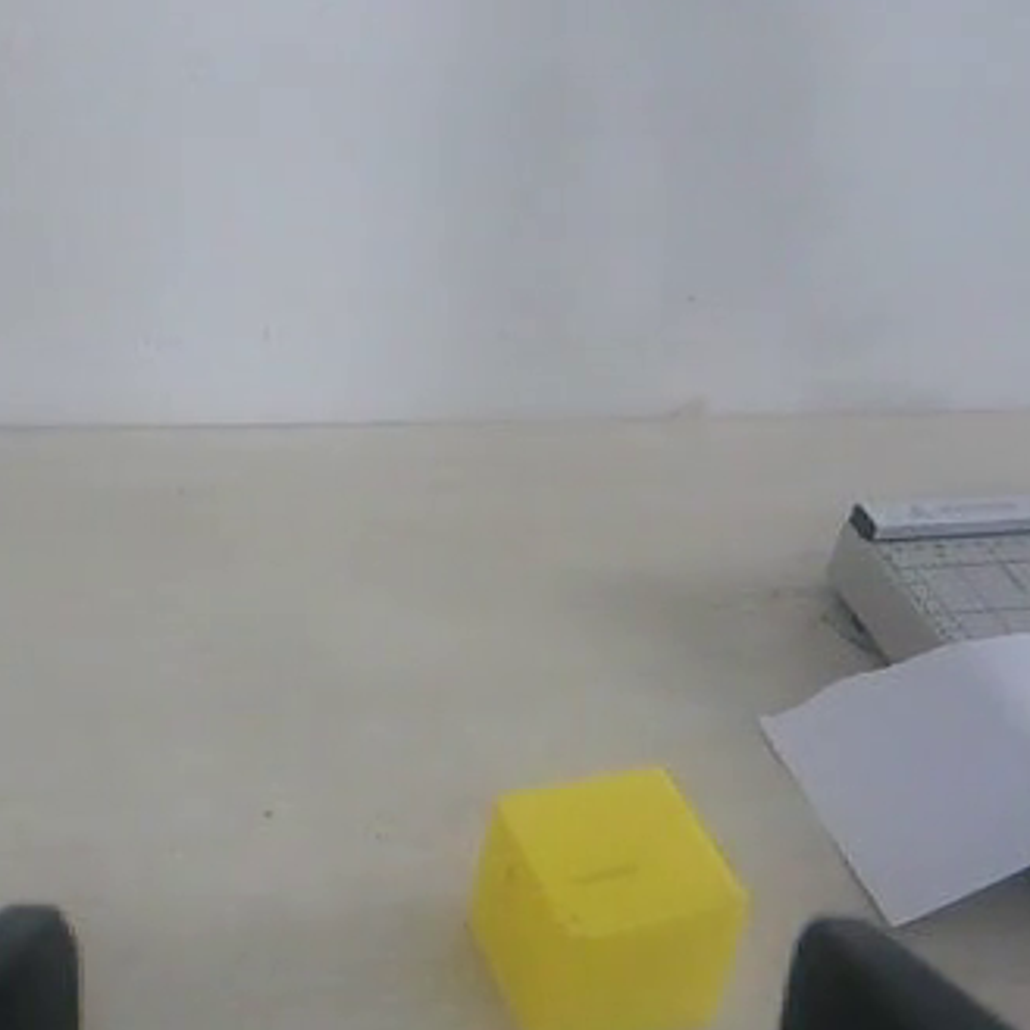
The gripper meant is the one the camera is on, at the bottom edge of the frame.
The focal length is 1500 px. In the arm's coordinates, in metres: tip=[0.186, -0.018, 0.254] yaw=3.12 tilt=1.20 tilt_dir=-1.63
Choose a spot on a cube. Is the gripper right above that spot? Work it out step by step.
Cube: pixel (608, 903)
Spot straight below the gripper: below the picture
Error right in the picture ≈ 0.083 m
Error up in the picture ≈ 0.213 m
Picture right, in the arm's axes = (cos(yaw), sin(yaw)) = (cos(3.12), sin(3.12)) = (-1.000, 0.022)
Picture up, in the arm's axes = (-sin(yaw), cos(yaw)) = (-0.022, -1.000)
Move = error right * picture right + error up * picture up = 0.083 * (-1.000, 0.022) + 0.213 * (-0.022, -1.000) = (-0.088, -0.211) m
New position = tip + move = (0.186, -0.018) + (-0.088, -0.211) = (0.098, -0.229) m
Distance to move = sqrt((-0.088)^2 + (-0.211)^2) = 0.229 m
Lined up (within 0.02 m)? 0.229 >= 0.02, so no
